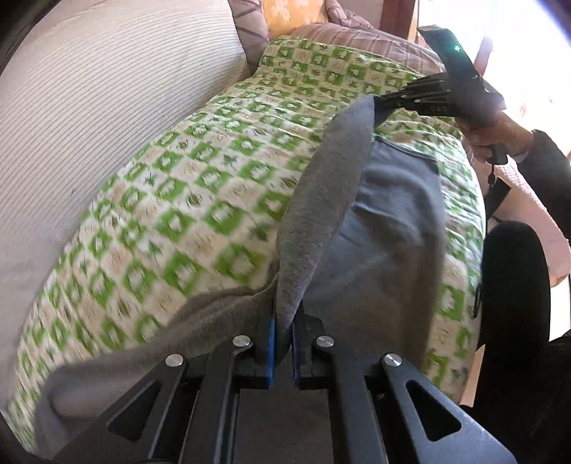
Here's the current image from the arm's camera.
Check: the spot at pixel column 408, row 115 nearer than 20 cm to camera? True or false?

false

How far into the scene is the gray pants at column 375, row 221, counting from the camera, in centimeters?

23.7 cm

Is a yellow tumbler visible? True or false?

false

